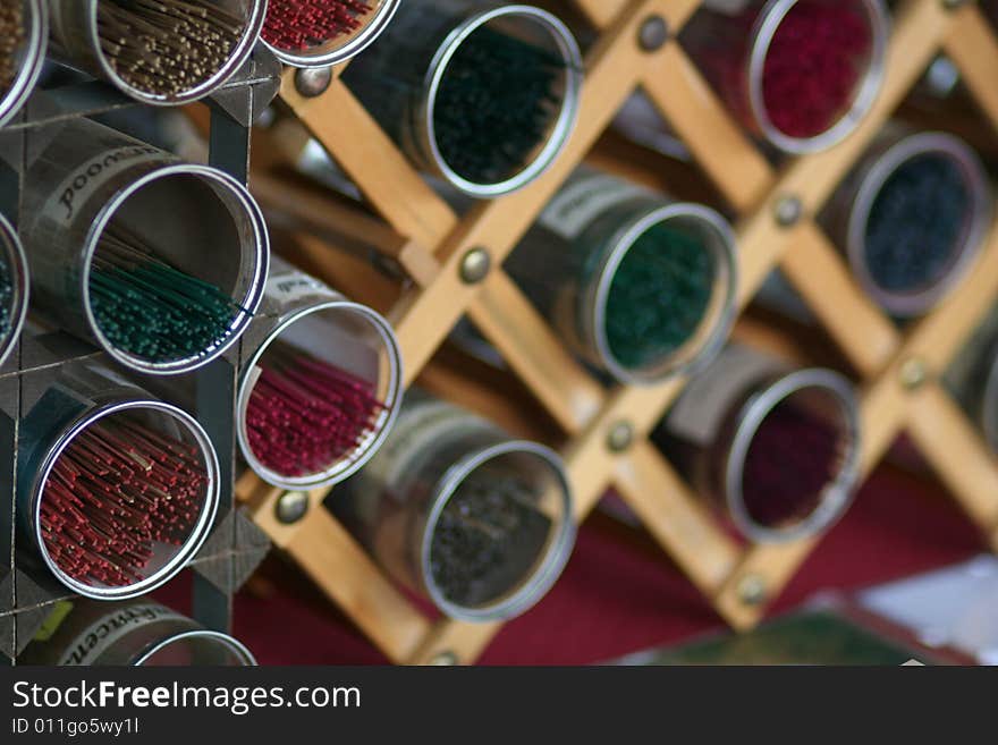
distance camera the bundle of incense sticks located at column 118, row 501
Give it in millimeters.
I'd estimate 906 millimeters.

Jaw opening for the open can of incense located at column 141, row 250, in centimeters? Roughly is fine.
It measures about 8 centimeters.

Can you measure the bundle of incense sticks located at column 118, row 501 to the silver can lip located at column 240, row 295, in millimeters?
I'd say 89 millimeters.

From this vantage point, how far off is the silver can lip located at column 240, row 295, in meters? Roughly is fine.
I'd say 0.91 meters.

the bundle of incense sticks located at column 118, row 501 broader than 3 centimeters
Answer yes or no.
yes

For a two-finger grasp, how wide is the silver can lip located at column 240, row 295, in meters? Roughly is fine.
Somewhere near 0.08 meters.

